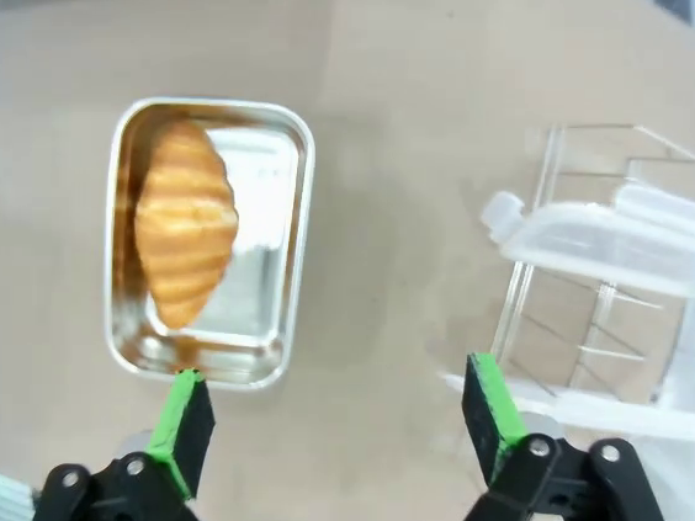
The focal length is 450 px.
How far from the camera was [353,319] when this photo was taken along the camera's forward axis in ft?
1.093

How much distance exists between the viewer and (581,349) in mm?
350

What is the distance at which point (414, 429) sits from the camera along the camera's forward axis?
35.1 centimetres

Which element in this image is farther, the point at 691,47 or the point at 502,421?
the point at 691,47

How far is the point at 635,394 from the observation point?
365mm

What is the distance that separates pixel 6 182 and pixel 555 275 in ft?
1.539

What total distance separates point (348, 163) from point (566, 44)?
0.699ft

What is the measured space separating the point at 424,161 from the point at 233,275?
6.39 inches

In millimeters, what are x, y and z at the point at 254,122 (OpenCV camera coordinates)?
(-66, -98, 303)

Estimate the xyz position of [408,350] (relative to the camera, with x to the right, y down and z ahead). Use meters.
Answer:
(0.047, 0.070, 0.340)

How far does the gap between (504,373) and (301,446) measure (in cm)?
17.9

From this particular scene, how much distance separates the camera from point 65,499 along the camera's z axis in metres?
0.074

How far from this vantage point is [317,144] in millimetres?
310

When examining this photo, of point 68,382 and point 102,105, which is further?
point 68,382

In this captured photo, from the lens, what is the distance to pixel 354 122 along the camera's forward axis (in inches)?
12.18

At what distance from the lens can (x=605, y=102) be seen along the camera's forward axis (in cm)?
32.3

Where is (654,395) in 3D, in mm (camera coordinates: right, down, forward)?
(316, 137, 369)

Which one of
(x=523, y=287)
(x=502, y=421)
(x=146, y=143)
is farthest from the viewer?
(x=523, y=287)

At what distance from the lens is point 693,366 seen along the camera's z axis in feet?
1.222

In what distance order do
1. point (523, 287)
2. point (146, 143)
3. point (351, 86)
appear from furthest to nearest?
1. point (523, 287)
2. point (351, 86)
3. point (146, 143)

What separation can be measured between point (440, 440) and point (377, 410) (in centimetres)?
6.5

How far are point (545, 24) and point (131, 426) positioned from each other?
49.1cm

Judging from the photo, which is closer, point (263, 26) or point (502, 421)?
point (502, 421)
